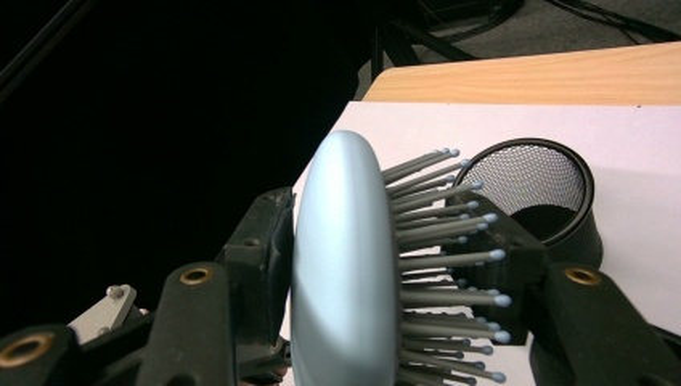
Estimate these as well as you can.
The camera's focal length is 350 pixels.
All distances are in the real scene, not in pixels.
What is the direct line distance between the point at (323, 79) and the point at (599, 161)? Don't use digits.
Answer:
Fifty-one inches.
What's the depth to the point at (577, 65)? Don't use digits.
Answer:
Sixteen inches.
Tell me the distance between the point at (551, 39) and the point at (326, 127). Don't use digits.
Answer:
Thirty-six inches.
Along the viewing direction, how far away is the point at (493, 176)? Don't use digits.
Answer:
Eleven inches.
Tell me: the point at (551, 39) or the point at (599, 161), which is nearer the camera?
Answer:
The point at (599, 161).
From the camera, how far is the point at (326, 127)? Don't use digits.
Answer:
Sixty-one inches.
Of the point at (609, 306) and the point at (323, 79), which is a longer way from the camera?
Answer:
The point at (323, 79).
